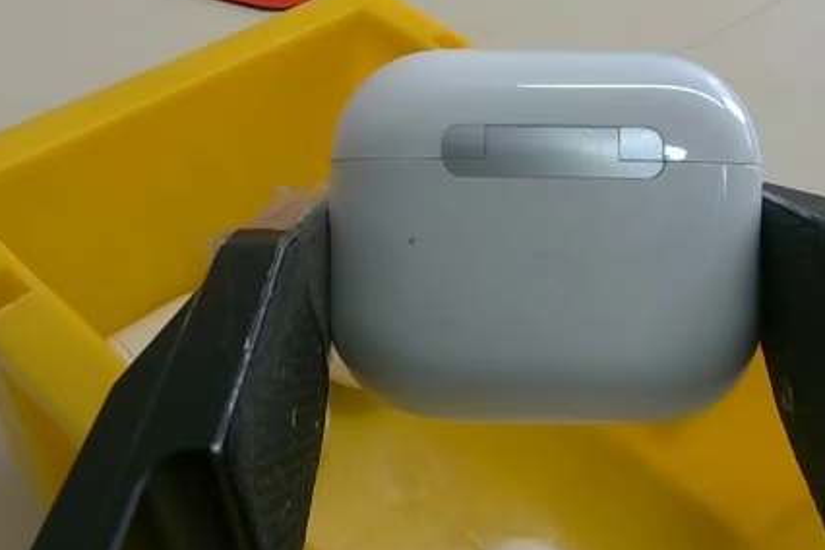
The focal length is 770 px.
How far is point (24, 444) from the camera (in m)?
0.155
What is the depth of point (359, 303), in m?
0.090
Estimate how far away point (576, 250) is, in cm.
8.8
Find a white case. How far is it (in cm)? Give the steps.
Pixel: (543, 241)
Edge pixels: (332, 236), (758, 236)
Apparent size = 758 - 332 = 426 px
True size ≈ 5.1 cm
Depth = focal length × true size / apparent size = 770 × 5.1 / 426 = 9.2 cm
